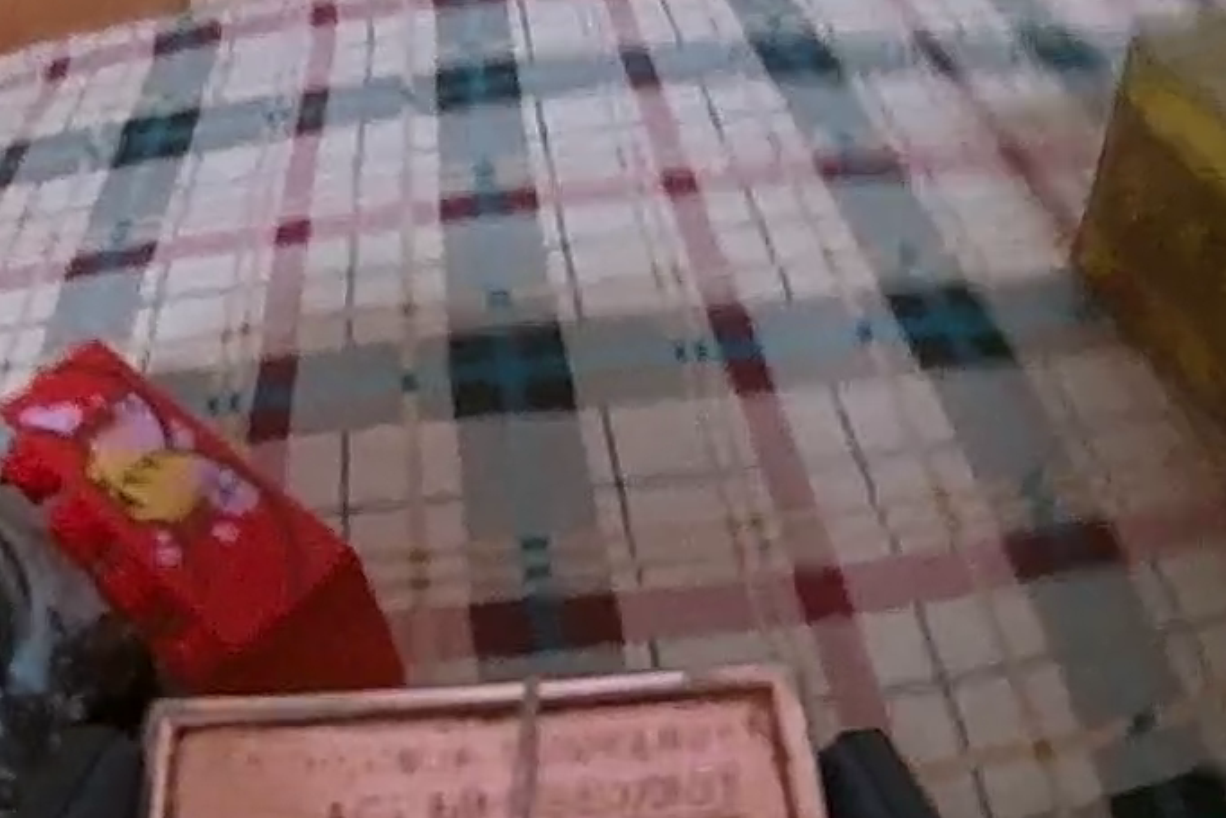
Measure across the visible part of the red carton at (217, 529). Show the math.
Physical size ≈ 2.6 cm
Endpoints: (116, 610), (274, 485)
Apparent size = √((274 − 116)² + (610 − 485)²) = 201 px
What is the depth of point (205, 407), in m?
0.195
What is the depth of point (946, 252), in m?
0.210
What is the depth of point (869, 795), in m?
0.100
